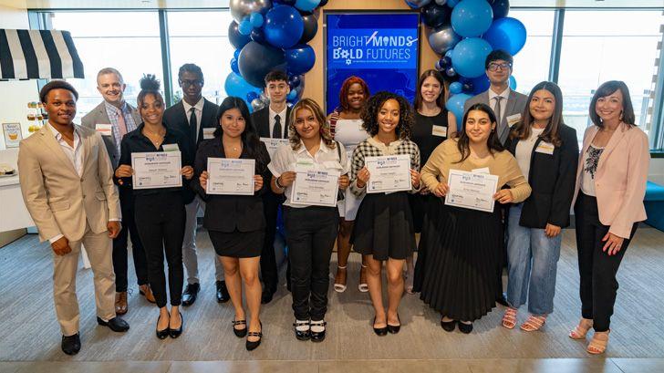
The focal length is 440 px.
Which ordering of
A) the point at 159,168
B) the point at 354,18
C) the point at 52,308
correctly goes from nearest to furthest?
the point at 159,168 → the point at 52,308 → the point at 354,18

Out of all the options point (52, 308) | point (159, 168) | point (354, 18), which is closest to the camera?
point (159, 168)

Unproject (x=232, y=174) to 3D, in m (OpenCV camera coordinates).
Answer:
(-0.59, -0.07, 2.59)

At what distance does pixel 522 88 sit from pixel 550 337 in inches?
148

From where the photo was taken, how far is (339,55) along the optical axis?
4361 millimetres

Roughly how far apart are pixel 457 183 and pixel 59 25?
5.57 m

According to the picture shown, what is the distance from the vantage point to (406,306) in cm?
336

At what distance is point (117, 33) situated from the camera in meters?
5.72

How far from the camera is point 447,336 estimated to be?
116 inches

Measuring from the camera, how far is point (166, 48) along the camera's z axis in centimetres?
563

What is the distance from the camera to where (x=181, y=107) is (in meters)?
3.30

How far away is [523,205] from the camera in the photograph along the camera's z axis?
111 inches

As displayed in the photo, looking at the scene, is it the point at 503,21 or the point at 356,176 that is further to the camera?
the point at 503,21

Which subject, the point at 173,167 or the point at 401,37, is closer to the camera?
the point at 173,167

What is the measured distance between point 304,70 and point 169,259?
2140mm

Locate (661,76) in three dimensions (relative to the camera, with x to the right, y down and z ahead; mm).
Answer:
(4381, -1467, 5783)

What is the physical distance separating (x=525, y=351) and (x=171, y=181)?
2476mm

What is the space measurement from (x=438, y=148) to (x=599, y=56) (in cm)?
436

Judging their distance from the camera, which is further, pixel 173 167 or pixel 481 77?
pixel 481 77

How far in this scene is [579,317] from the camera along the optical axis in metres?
3.22

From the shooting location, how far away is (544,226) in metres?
2.78

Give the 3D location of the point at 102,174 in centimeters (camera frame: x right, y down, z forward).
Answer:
(-146, -8, 277)

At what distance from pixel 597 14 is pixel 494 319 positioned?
181 inches
